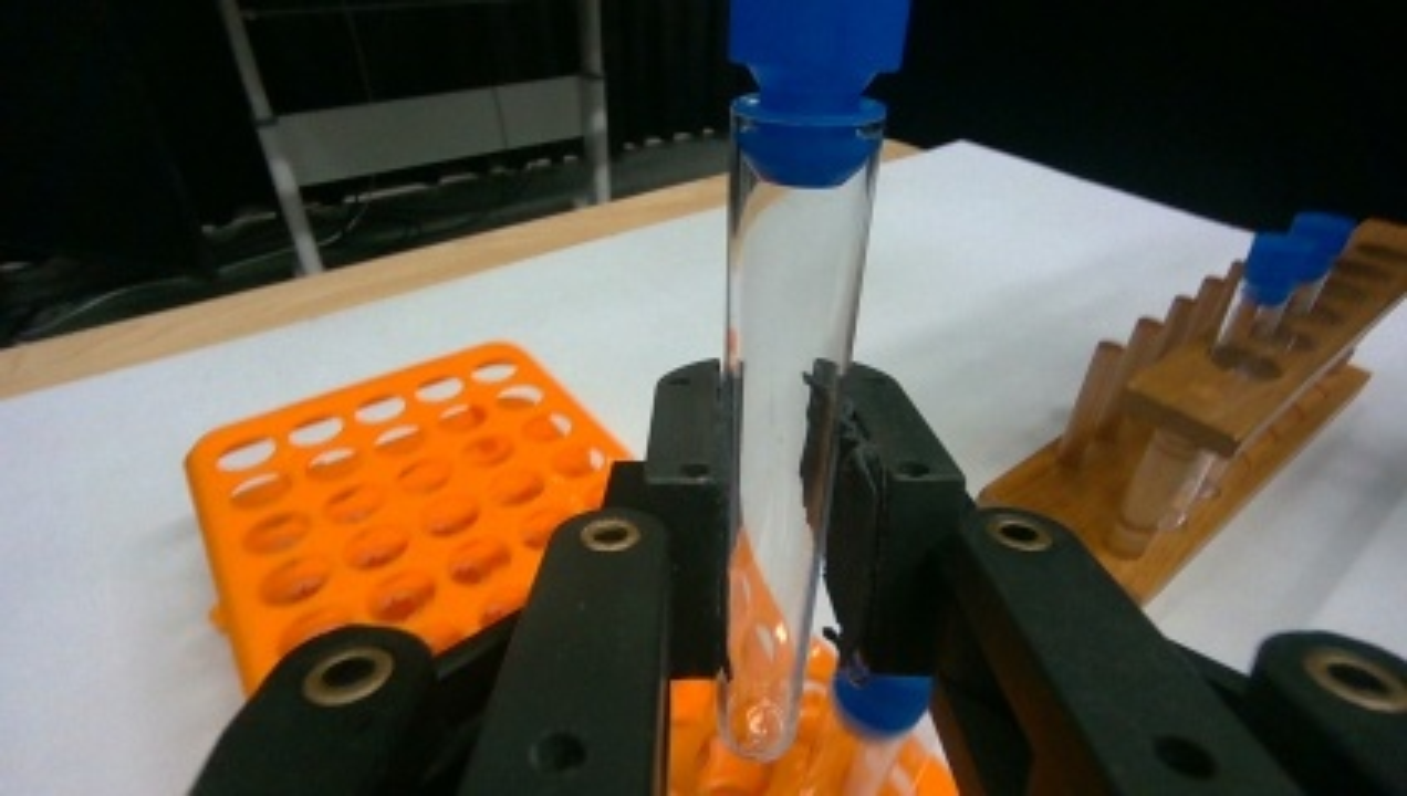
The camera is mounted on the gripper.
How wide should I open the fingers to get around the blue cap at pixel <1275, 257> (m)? 0.016 meters
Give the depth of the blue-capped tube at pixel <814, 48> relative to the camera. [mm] 55 millimeters
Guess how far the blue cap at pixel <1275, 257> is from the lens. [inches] 8.7 inches
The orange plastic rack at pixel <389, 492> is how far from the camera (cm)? 23.1 centimeters
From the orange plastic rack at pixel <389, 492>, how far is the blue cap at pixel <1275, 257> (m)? 0.288 meters
